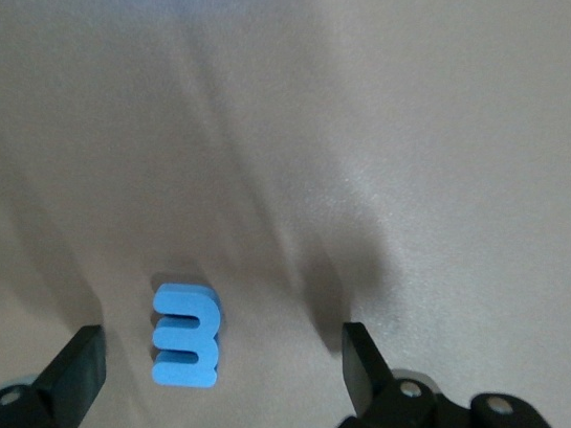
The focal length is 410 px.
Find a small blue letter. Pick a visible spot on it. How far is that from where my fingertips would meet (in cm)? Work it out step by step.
Where the fingertips would meet: pixel (223, 329), depth ≈ 16.4 cm
Small blue letter: pixel (187, 334), depth ≈ 14.5 cm
Ahead = object depth - fingertip depth = 14.5 - 16.4 = -1.9 cm
Right of the fingertips ≈ -1.2 cm
Down from the fingertips ≈ -0.5 cm
Distance = √(ahead² + right² + down²) = √((-1.9)² + (-1.2)² + (-0.5)²) = 2.3 cm
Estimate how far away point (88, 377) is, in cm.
13.4
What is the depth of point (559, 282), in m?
0.149
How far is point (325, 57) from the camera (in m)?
0.139
